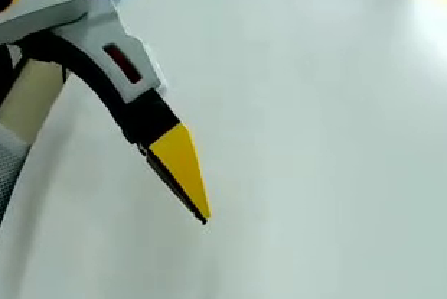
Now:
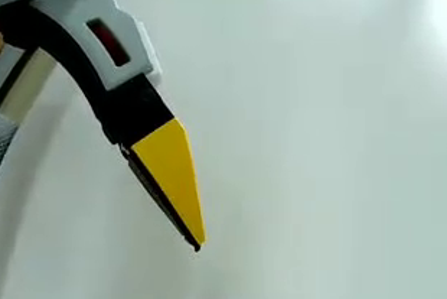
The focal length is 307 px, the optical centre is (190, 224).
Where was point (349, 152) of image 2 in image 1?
[329, 161]
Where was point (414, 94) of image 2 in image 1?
[392, 105]
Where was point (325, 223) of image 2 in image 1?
[306, 224]
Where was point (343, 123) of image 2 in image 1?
[324, 135]
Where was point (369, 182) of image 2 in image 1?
[347, 188]
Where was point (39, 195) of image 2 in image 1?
[57, 204]
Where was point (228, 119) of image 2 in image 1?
[222, 135]
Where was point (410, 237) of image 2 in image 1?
[384, 235]
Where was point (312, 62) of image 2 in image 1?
[297, 80]
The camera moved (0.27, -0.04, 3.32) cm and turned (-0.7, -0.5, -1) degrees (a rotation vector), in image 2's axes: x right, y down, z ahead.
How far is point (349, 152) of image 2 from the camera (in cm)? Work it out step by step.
Match in image 1: (329, 161)
Lens distortion: too large to triangulate
Depth ≈ 19.5 cm
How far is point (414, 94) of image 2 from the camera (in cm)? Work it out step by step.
Match in image 1: (392, 105)
Lens distortion: too large to triangulate
Depth ≈ 20.6 cm
